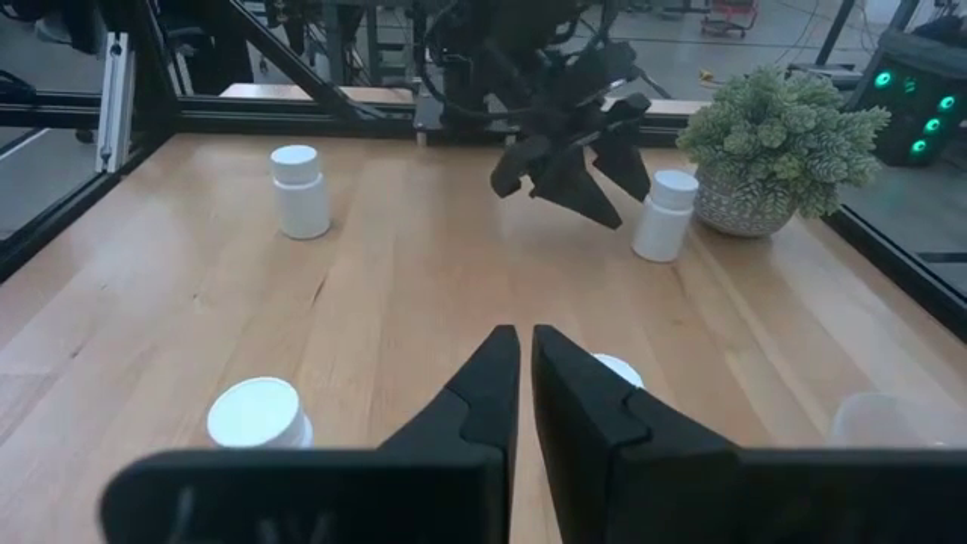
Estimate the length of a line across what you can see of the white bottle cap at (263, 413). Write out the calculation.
Physical span ≈ 3.8 cm
Opposite edges: (209, 413), (302, 413)
Span in pixels = 302 - 209 = 93 px
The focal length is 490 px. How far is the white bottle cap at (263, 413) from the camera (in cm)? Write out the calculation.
Distance = focal length × physical span / span in pixels = 490 × 3.8 / 93 = 20.0 cm
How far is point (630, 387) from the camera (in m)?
0.07
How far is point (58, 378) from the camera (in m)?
0.29
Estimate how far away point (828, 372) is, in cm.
33.1
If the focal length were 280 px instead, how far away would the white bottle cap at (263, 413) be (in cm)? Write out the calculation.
Distance = focal length × physical span / span in pixels = 280 × 3.8 / 93 = 11.4 cm
